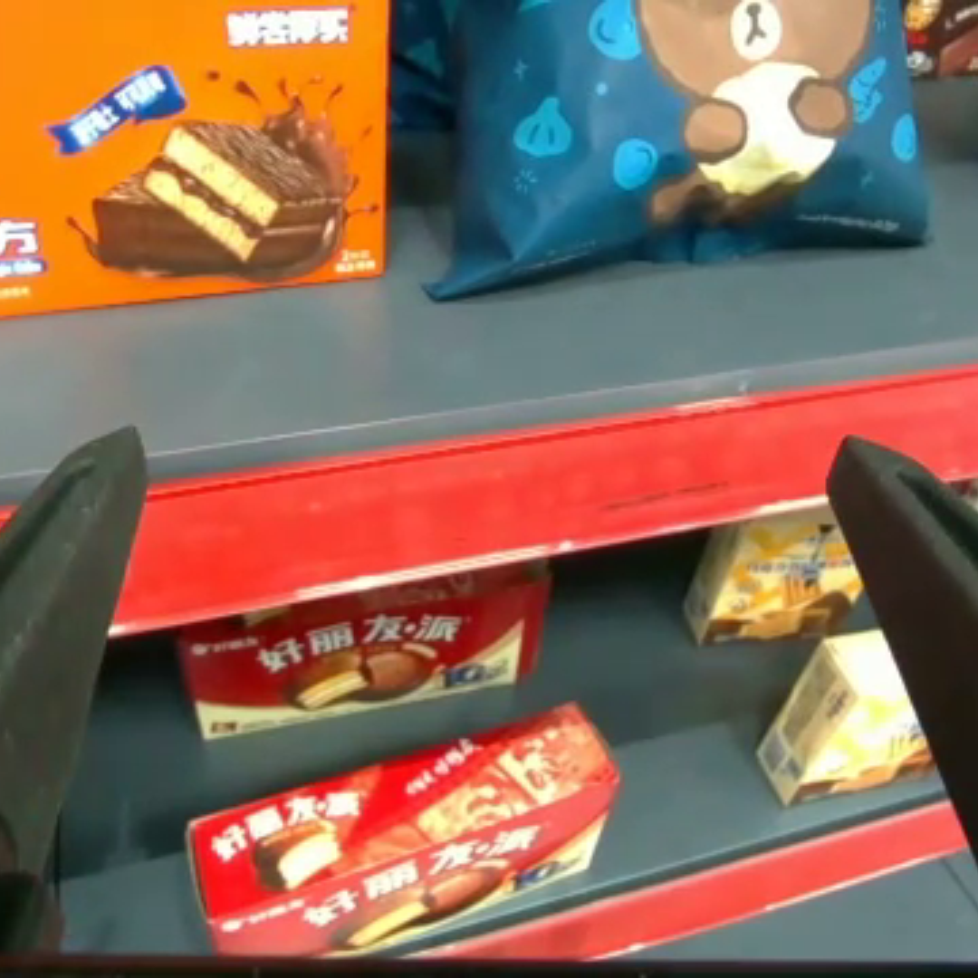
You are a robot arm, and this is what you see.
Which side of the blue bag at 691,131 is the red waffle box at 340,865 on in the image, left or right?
Left

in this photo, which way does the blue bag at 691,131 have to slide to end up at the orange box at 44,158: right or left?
Left

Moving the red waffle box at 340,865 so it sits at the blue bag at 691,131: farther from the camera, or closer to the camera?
Closer

